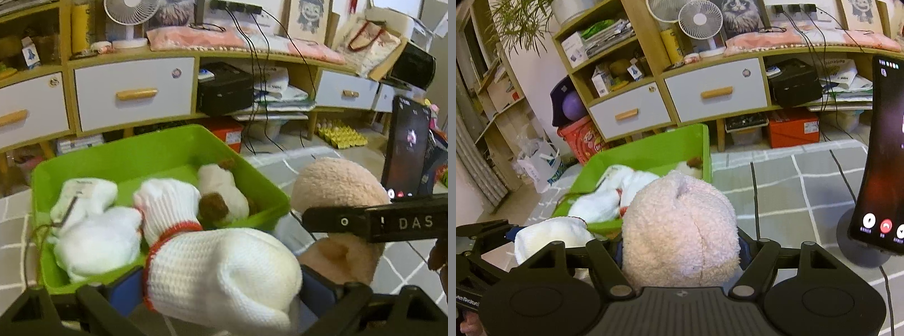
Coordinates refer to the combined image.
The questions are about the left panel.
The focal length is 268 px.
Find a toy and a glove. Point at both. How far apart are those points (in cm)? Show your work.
Toy: at (221, 193), depth ≈ 29.9 cm
Glove: at (221, 276), depth ≈ 10.4 cm
Gap across the image ≈ 4.2 cm
Depth gap = 29.9 − 10.4 = 19.5 cm
Straight-line distance = √(gap across the image² + depth gap²) = √(4.2² + 19.5²) = 19.9 cm
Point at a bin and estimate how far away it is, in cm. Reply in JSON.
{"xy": [160, 150], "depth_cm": 38.1}
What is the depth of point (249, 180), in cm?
32.7
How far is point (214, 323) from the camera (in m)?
0.107
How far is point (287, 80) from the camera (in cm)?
101.4
